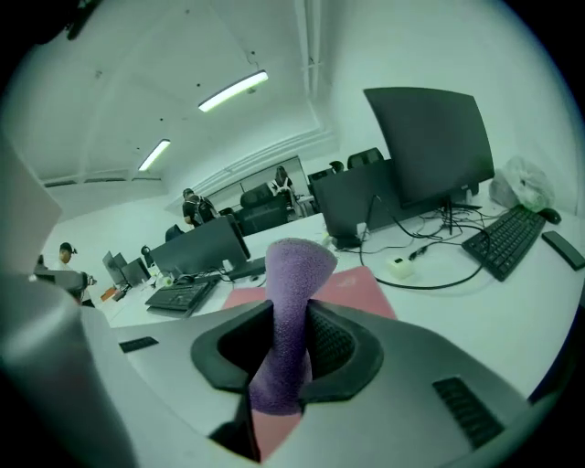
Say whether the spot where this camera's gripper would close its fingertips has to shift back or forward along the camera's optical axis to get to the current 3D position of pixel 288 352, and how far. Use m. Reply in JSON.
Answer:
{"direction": "back", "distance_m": 0.025}

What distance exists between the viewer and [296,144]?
2.934 metres

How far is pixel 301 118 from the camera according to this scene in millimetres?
2636

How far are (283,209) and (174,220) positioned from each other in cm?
451.6

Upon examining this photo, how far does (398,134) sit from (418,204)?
0.682 feet

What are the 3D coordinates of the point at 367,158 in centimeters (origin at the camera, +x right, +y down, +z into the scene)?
(75.3, -70.3, 114.7)

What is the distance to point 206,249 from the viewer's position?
0.621 metres

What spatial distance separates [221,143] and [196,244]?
11.636 ft

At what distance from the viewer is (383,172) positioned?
40.0 centimetres

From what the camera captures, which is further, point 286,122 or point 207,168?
point 207,168

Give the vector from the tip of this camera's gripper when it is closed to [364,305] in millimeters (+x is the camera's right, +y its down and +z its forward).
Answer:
(154, 96, 129)

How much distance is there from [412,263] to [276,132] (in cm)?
353.5

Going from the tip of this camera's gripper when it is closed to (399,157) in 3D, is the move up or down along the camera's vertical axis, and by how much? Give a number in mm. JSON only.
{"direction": "up", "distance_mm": 255}

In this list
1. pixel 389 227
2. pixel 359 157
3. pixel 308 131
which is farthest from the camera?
pixel 308 131

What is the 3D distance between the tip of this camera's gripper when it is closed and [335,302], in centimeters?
22.2

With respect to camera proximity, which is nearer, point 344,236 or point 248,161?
point 344,236

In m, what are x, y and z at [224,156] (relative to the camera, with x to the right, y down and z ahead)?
(-1.710, -1.919, 3.116)

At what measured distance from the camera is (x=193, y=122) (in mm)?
2238

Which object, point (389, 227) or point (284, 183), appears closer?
point (389, 227)

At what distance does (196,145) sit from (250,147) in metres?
1.647

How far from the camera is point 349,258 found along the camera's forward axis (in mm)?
409

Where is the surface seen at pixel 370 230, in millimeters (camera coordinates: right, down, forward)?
(305, 0, 480)

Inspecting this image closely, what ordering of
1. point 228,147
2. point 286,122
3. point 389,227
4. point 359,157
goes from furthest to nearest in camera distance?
point 228,147, point 286,122, point 359,157, point 389,227

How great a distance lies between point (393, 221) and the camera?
1.478ft

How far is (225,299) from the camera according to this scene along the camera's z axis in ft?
1.371

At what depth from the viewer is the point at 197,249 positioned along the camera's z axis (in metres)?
0.630

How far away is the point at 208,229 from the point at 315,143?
11.140 ft
